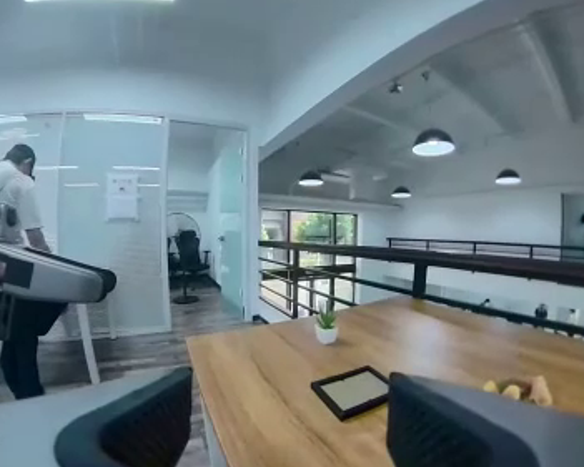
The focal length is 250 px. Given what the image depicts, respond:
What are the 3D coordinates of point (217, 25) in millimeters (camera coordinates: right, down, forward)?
(-786, -2282, 2274)

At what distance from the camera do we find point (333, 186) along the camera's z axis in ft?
19.103

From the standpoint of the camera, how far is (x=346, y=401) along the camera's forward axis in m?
0.399

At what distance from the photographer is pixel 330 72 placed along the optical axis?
1.802 metres

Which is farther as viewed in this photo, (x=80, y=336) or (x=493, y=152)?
(x=493, y=152)

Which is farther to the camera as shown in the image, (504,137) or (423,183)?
(423,183)

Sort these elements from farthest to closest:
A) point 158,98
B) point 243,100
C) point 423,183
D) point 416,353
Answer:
point 423,183 > point 243,100 > point 158,98 > point 416,353

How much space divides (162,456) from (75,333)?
9.915ft

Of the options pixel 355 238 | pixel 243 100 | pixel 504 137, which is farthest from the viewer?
pixel 355 238

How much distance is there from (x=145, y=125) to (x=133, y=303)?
1882 millimetres

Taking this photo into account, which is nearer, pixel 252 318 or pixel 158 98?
pixel 158 98

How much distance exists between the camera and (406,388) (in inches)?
2.67

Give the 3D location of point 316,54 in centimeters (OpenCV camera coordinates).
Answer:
(22.7, -158.5, 198.4)

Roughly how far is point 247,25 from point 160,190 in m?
2.034

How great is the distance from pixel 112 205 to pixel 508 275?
3.030 metres

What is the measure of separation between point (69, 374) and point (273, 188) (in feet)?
14.969

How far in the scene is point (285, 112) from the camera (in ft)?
8.050

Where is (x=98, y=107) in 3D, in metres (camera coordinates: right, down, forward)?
(-1.924, -1.318, 2.033)

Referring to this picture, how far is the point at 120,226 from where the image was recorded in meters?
2.238

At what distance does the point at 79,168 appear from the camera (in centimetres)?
200.8

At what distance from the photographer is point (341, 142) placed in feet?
17.688

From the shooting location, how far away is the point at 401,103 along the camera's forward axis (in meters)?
3.828

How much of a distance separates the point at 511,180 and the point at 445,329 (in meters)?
5.084
